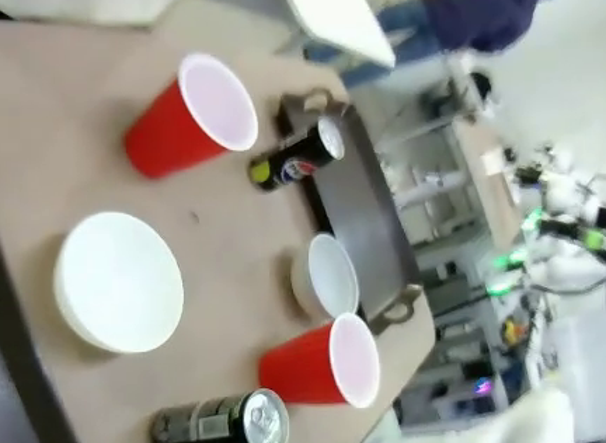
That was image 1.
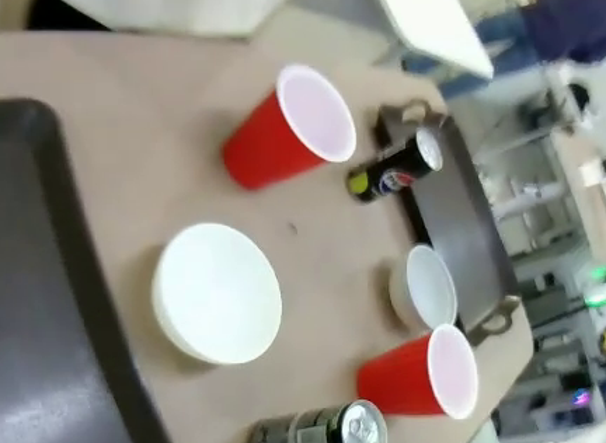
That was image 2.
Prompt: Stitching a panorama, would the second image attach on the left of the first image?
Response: yes

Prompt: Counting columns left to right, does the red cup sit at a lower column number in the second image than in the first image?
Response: no

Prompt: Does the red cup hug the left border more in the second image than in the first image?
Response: no

